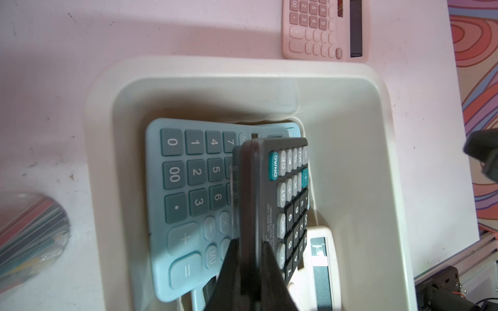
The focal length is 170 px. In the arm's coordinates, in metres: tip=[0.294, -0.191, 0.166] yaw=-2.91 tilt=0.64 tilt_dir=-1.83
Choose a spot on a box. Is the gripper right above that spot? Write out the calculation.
Box: at (243, 70)
Where the gripper would land: (228, 223)
Offset right in the picture ≈ -0.002 m
Offset up in the picture ≈ 0.099 m
Picture right, in the arm's axes = (cos(yaw), sin(yaw)) = (cos(-2.91), sin(-2.91)) = (-0.973, -0.230)
Picture up, in the arm's axes = (-sin(yaw), cos(yaw)) = (0.230, -0.973)
Move = offset right × picture right + offset up × picture up = -0.002 × (-0.973, -0.230) + 0.099 × (0.230, -0.973) = (0.025, -0.096) m
New position = tip + move = (0.294, -0.191) + (0.025, -0.096) = (0.319, -0.287) m
Length of the move = √(0.025² + (-0.096)²) = 0.099 m
Lined up (within 0.02 m)? 0.099 ≥ 0.02, so no
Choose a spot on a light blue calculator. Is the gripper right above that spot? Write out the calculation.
Light blue calculator: at (188, 188)
Where the gripper would land: (228, 223)
Offset right in the picture ≈ -0.032 m
Offset up in the picture ≈ 0.030 m
Picture right, in the arm's axes = (cos(yaw), sin(yaw)) = (cos(-2.91), sin(-2.91)) = (-0.973, -0.230)
Picture up, in the arm's axes = (-sin(yaw), cos(yaw)) = (0.230, -0.973)
Move = offset right × picture right + offset up × picture up = -0.032 × (-0.973, -0.230) + 0.030 × (0.230, -0.973) = (0.038, -0.022) m
New position = tip + move = (0.294, -0.191) + (0.038, -0.022) = (0.332, -0.213) m
Length of the move = √(0.038² + (-0.022)²) = 0.044 m
Lined up (within 0.02 m)? 0.044 ≥ 0.02, so no
